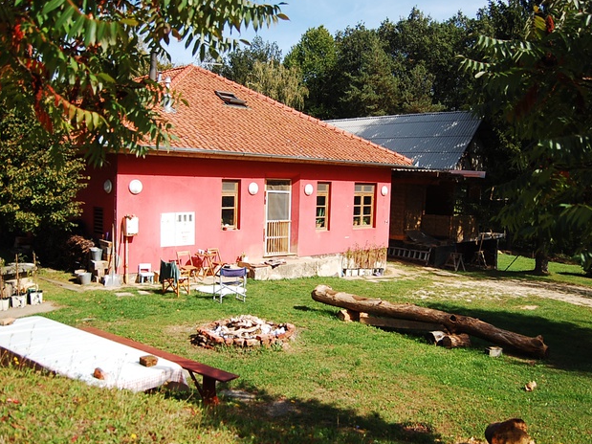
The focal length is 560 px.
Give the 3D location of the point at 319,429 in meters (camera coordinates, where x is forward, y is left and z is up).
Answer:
(5.65, -0.24, -2.10)

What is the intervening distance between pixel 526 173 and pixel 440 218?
18854 mm

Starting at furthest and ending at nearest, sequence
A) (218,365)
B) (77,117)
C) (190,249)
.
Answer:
(190,249) > (218,365) > (77,117)

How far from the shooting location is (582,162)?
4017mm

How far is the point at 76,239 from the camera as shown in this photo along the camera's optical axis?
45.4 ft

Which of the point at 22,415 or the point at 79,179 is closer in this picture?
the point at 22,415

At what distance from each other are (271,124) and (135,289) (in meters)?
7.85

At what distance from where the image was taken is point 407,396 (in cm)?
721

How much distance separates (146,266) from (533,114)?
1086 centimetres

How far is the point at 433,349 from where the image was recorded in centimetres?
966

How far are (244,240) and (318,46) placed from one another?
1939 inches

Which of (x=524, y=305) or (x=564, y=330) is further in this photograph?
(x=524, y=305)

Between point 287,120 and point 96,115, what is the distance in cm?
1588

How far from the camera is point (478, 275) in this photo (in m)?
20.4

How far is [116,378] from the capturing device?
16.6 feet

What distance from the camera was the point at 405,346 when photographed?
31.7 ft

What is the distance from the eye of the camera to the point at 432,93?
49.4 meters

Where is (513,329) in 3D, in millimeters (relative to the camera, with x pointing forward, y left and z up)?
(11625, -4510, -2235)

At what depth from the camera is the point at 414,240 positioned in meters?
22.5

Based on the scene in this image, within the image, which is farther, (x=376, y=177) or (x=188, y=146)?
(x=376, y=177)

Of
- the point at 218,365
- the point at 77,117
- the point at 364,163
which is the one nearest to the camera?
the point at 77,117

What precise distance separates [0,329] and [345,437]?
4120 mm

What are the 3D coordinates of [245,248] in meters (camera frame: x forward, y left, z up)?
(15.98, 1.45, -0.75)
